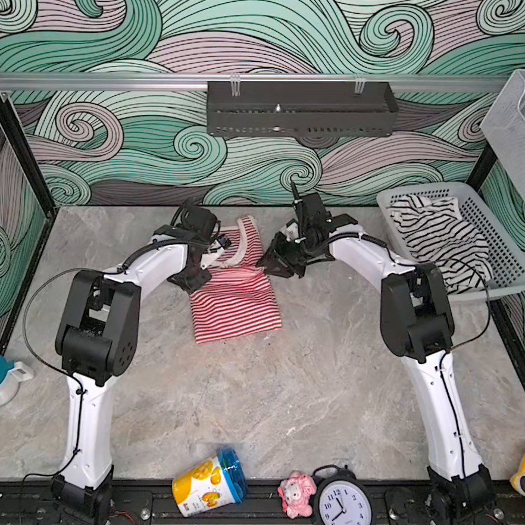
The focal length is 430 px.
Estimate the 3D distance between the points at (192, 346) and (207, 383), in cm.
9.3
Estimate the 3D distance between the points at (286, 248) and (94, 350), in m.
0.505
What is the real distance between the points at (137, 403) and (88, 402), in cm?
30.8
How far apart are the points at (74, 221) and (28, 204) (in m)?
0.125
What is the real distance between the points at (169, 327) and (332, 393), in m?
0.384
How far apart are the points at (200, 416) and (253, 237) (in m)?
0.473
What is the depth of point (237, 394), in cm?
89.4
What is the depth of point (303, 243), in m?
0.863
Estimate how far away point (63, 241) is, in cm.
115.6
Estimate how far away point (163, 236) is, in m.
0.749
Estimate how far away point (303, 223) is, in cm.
88.0
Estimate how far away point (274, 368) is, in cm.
92.9
